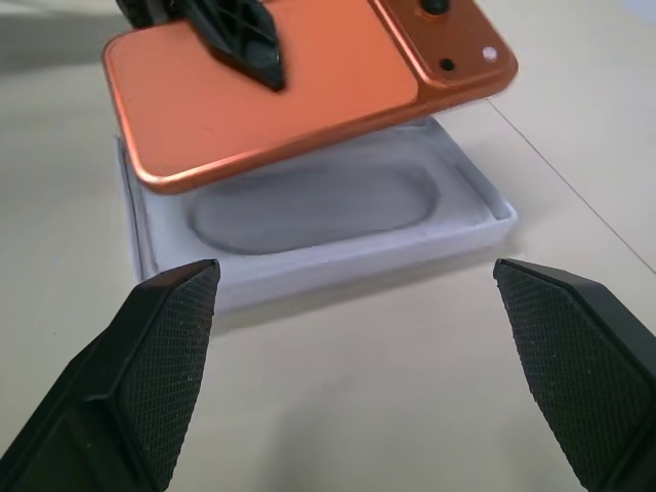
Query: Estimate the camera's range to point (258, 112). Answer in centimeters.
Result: 15.4 centimeters
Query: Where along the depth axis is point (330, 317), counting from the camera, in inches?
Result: 6.8 inches
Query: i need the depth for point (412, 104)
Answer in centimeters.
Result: 16.2 centimeters
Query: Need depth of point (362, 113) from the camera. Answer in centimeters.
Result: 15.8 centimeters
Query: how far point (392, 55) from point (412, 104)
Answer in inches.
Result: 1.0 inches
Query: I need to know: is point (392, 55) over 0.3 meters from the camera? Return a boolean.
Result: false
